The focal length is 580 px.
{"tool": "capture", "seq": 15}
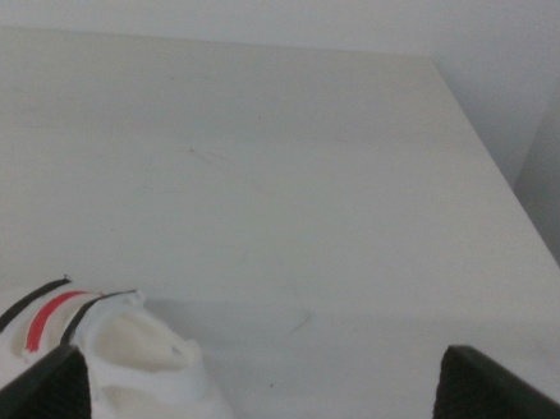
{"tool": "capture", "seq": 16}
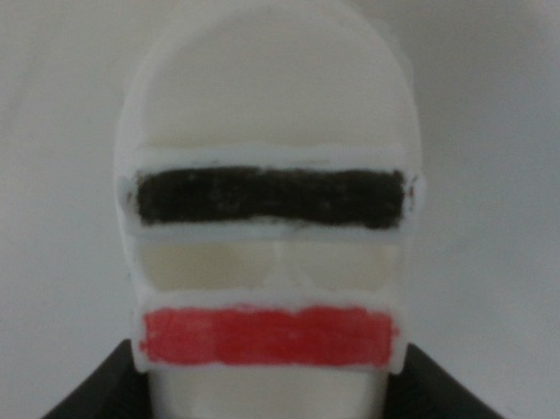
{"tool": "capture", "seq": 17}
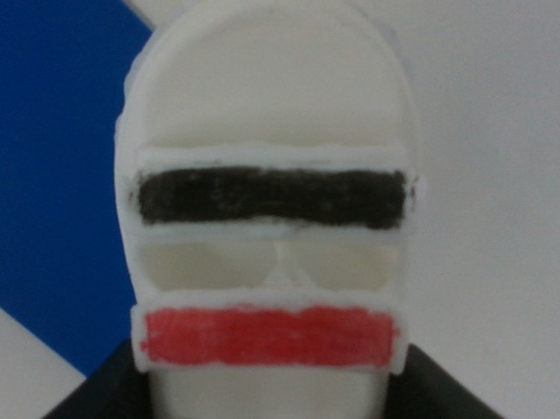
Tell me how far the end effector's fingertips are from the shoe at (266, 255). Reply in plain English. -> The gap from the gripper tips to the shoe at (266, 255) is around 3.7 cm.
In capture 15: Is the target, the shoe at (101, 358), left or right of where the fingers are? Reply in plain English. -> In the photo, the shoe at (101, 358) is found to the left of the gripper.
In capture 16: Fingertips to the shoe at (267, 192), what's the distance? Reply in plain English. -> The Euclidean distance from the gripper fingertips to the shoe at (267, 192) is 5.1 cm.
